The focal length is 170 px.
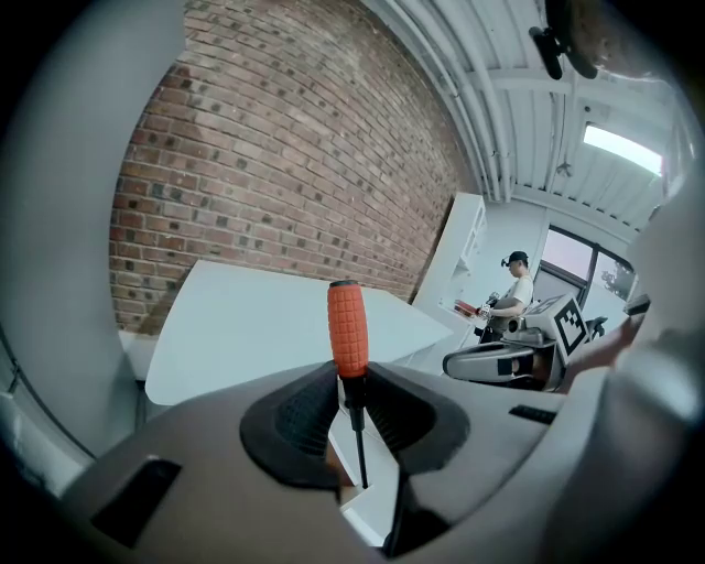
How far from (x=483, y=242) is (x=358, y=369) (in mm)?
2821

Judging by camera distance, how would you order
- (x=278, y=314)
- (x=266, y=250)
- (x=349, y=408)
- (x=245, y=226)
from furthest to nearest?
1. (x=266, y=250)
2. (x=245, y=226)
3. (x=278, y=314)
4. (x=349, y=408)

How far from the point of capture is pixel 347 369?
0.100 metres

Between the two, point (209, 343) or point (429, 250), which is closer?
point (209, 343)

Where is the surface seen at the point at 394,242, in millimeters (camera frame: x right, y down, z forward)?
(336, -308, 1251)

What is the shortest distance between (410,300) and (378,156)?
144.5 cm

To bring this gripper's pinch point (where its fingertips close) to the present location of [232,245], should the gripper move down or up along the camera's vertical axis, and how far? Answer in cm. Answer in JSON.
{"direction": "up", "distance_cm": 20.9}

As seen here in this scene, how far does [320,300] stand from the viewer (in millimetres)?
662

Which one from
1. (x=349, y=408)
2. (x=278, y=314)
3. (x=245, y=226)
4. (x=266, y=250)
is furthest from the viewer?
(x=266, y=250)

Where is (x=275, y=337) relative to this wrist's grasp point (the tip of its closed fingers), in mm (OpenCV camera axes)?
(-179, 72, 239)

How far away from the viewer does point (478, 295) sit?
7.305 ft

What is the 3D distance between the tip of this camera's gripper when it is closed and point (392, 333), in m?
0.542

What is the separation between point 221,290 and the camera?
42.7 cm

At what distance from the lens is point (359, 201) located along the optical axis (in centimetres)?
90.2

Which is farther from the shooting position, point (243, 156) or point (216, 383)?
point (243, 156)

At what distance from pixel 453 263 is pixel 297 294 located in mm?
1484

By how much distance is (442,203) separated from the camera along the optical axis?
149.1cm

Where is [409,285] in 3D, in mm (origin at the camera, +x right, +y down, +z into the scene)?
(593, 34, 1662)

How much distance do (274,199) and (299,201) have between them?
112mm

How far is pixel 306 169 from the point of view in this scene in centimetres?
65.5

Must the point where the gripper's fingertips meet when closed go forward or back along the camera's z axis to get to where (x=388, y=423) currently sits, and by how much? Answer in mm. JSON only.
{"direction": "back", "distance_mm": 32}

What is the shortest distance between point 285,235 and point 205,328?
0.557 m

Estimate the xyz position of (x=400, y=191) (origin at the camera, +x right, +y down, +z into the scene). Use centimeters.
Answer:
(34.4, -64.6, 106.6)

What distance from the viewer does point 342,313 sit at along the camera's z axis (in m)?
0.103

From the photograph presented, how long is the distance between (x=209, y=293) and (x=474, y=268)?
2841mm

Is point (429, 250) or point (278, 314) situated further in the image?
point (429, 250)

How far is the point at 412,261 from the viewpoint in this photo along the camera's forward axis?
5.009 ft
